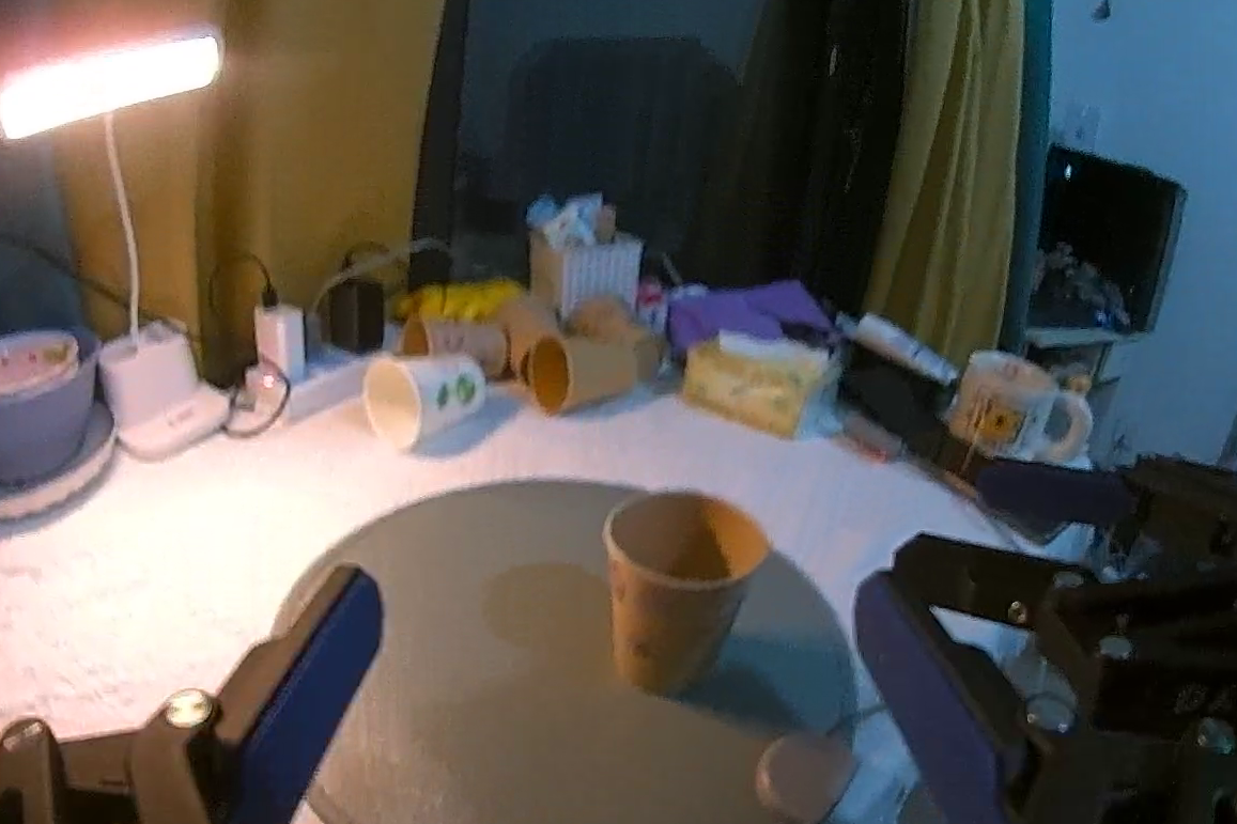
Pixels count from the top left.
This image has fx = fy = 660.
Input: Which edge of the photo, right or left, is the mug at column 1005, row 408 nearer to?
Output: right
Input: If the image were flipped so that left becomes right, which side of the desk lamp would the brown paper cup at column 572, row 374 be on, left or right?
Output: left
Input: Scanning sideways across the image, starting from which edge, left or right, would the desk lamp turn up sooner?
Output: left
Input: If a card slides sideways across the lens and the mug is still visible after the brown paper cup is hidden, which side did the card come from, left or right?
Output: left
